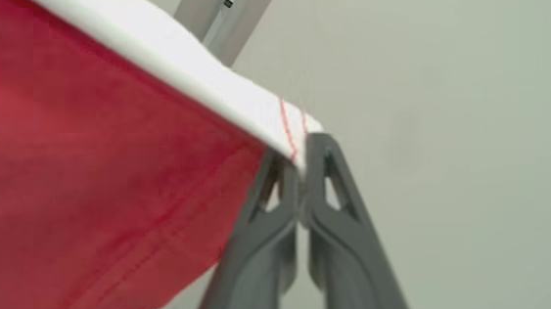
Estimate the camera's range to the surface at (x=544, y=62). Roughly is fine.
43 cm
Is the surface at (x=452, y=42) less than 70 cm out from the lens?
yes
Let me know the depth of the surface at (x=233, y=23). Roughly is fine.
48 cm
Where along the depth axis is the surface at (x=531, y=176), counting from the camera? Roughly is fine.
47 cm
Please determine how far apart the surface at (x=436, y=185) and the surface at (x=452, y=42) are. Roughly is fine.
14 cm
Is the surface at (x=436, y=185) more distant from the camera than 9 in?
yes
